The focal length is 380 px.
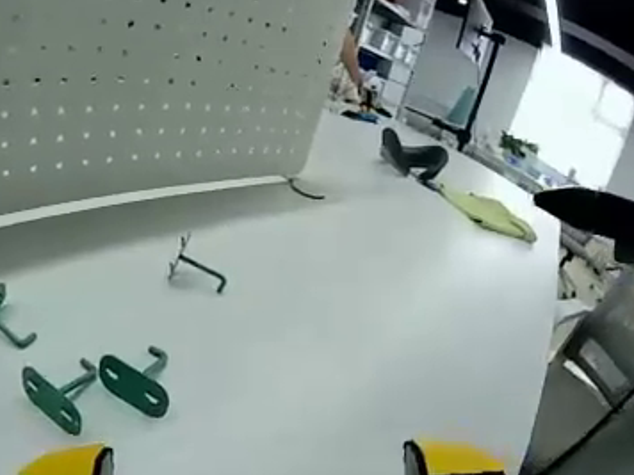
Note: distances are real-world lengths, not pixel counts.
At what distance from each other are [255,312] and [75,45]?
25.9cm

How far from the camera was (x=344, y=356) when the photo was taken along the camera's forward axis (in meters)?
0.26

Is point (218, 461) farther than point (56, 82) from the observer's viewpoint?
No

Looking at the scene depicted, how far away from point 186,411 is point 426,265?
1.144 feet

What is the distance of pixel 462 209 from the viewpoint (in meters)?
0.76

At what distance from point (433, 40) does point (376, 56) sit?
4.189 ft

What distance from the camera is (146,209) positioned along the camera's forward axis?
34.6cm

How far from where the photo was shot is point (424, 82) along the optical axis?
4.70m

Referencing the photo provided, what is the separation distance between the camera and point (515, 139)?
137.99 inches

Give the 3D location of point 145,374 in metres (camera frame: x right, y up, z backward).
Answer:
(-0.093, -0.075, -0.182)

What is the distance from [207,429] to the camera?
0.17m

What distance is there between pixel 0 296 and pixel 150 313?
0.346 ft

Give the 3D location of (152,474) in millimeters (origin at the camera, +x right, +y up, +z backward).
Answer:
(-74, -112, -140)

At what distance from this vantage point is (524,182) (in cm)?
294.1

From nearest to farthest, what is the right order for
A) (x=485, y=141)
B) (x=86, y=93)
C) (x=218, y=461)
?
(x=218, y=461) → (x=86, y=93) → (x=485, y=141)

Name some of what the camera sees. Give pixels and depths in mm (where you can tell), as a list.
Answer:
- white pegboard [31,32]: 190 mm
- dark wire hook [195,264]
- white worktop [369,335]: 295 mm

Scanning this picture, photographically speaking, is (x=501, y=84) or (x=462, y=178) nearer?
(x=462, y=178)

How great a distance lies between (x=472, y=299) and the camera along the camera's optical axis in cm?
42.1
